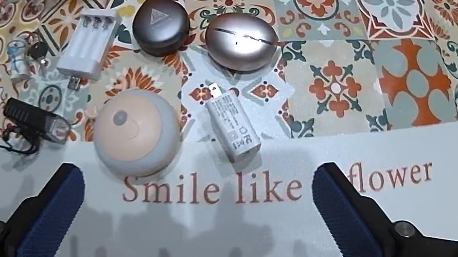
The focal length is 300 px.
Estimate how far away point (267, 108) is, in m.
0.25
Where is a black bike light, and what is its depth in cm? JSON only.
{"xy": [37, 124], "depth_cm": 23.9}
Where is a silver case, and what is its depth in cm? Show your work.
Location: (241, 41)
Edges: (204, 38), (276, 48)
Apparent size = sqrt((276 - 204)**2 + (48 - 38)**2) = 73 px
Physical size ~ 6.3 cm
Distance from the camera = focal length * physical size / apparent size = 300 * 6.3 / 73 = 25.9 cm
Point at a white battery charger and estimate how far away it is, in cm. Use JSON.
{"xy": [91, 46], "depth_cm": 29.3}
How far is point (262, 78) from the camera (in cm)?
26.0
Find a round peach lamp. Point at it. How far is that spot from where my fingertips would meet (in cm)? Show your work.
Where the fingertips would meet: at (199, 166), depth ~ 12.9 cm
Round peach lamp: at (137, 136), depth ~ 21.9 cm
Forward = object depth - fingertip depth = 21.9 - 12.9 = 9.0 cm
Right of the fingertips ~ -4.5 cm
Down from the fingertips ~ 0.2 cm
Total distance = sqrt(forward**2 + right**2 + down**2) = sqrt(9.0**2 + (-4.5)**2 + 0.2**2) = 10.1 cm
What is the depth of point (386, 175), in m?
0.21
